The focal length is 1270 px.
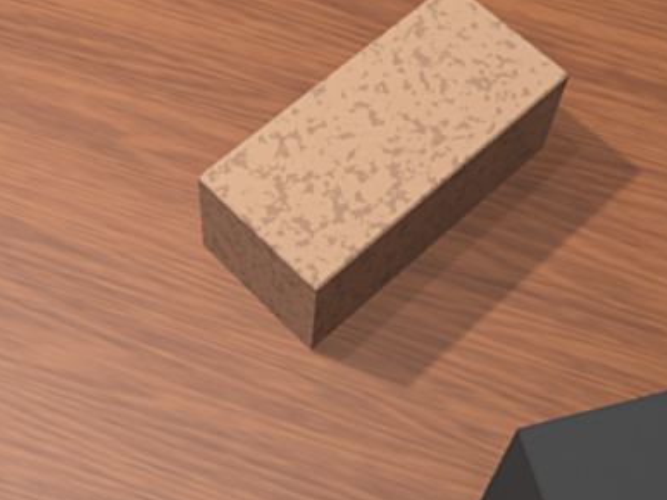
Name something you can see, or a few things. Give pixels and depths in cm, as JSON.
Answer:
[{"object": "box", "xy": [378, 162], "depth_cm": 37.4}]

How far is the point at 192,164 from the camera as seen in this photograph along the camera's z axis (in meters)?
0.422

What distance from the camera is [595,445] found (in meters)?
0.288

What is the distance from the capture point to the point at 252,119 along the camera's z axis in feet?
1.416

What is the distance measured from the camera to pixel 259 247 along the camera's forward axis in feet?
1.207

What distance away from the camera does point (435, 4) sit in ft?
1.322

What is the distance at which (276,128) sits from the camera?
378 mm

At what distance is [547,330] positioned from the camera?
0.401 meters
